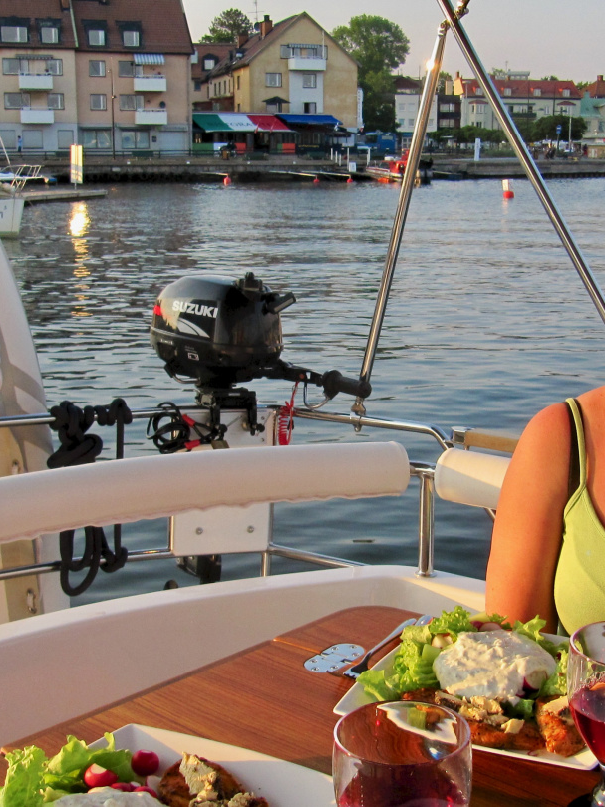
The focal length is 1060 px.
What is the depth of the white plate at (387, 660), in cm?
106.8
